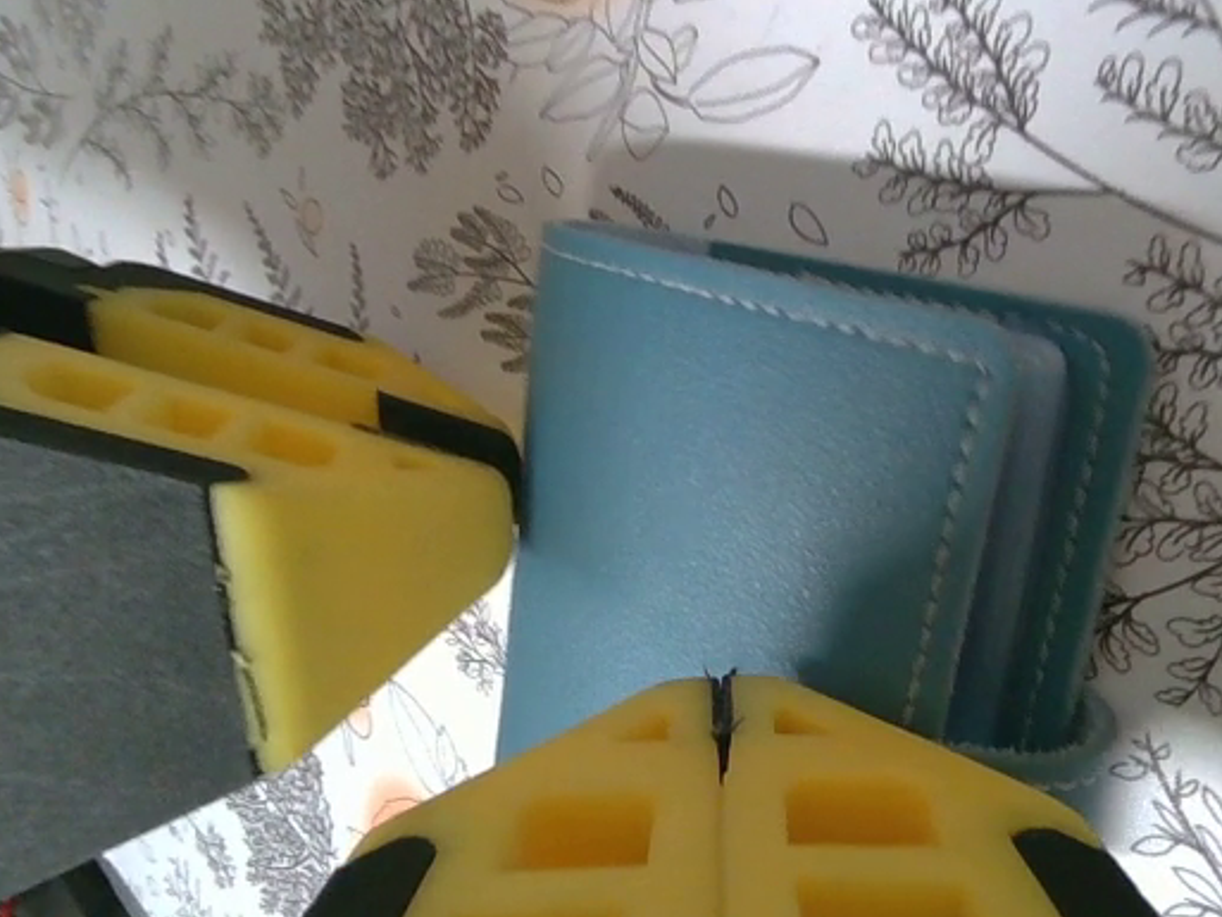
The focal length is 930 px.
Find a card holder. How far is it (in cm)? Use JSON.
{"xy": [832, 477], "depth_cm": 9.3}
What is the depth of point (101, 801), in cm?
9.9
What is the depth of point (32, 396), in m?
0.097
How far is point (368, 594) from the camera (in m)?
0.107
